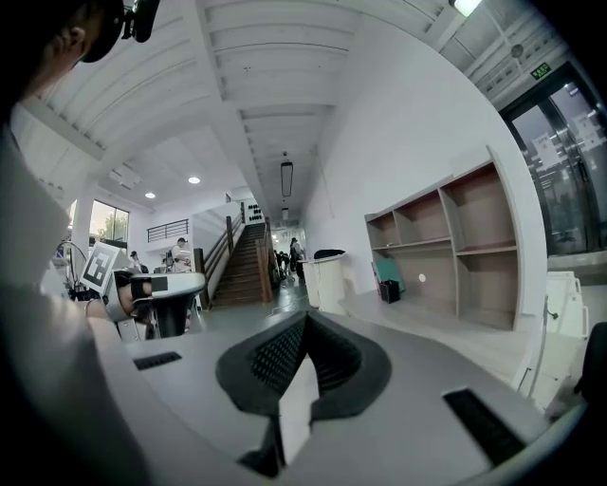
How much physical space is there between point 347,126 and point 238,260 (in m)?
4.137

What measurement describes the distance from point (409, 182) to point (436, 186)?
1.022 ft

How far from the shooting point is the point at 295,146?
7.122ft

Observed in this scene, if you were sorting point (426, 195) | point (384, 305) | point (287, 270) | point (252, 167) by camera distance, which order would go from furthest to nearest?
point (287, 270)
point (252, 167)
point (384, 305)
point (426, 195)

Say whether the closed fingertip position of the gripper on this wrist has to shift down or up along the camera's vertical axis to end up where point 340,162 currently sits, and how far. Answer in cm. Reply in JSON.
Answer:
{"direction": "up", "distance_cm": 102.4}

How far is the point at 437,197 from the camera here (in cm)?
55.7

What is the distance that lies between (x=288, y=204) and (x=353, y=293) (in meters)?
3.675

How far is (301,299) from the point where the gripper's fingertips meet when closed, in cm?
281.5

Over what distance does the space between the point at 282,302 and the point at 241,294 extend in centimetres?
105.3

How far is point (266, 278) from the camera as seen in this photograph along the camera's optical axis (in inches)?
109.47

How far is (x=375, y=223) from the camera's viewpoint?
1061 mm

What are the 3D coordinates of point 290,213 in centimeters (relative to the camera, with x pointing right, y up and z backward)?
(-59.1, 108.2, -501.9)

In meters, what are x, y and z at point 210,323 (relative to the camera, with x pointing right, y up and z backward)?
(-1.572, -1.289, -1.891)

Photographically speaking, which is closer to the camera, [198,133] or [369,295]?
[369,295]

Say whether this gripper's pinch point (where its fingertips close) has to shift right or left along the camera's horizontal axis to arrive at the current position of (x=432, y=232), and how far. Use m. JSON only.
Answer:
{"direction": "right", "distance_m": 0.678}

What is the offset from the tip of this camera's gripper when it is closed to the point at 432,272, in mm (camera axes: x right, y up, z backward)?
(711, -112, -541)

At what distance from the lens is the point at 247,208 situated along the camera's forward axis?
521.5cm

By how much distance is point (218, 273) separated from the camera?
347.3cm

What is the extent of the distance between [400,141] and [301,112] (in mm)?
1519

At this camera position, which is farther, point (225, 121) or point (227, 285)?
point (227, 285)

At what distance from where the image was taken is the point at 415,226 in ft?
2.419

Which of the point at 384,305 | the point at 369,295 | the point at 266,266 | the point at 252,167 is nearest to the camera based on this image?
the point at 384,305

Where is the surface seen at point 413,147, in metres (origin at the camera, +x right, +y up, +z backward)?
(0.604, 0.549, -0.621)

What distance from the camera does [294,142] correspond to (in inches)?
81.70

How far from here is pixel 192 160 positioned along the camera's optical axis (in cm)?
238.1

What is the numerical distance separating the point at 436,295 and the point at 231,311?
117.71 inches

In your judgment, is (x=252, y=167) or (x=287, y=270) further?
(x=287, y=270)
